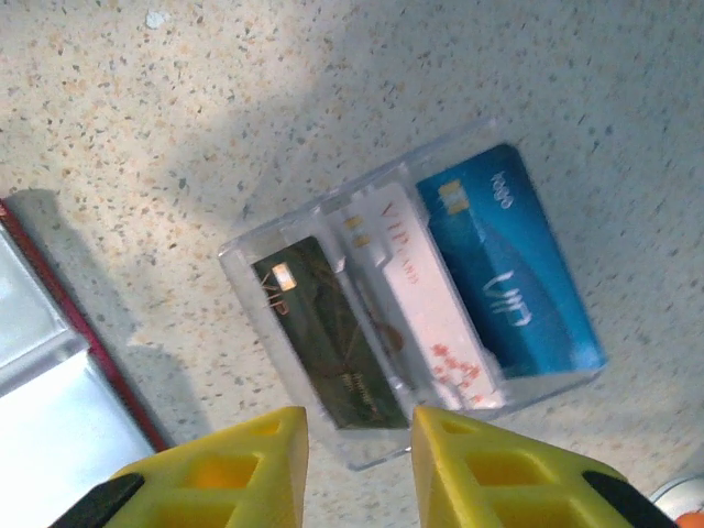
In 3D, how far are the fingertips from the dark credit card seen at (301, 286), in centimetres? Reply in plain English. I'd put it at 8.4 centimetres.
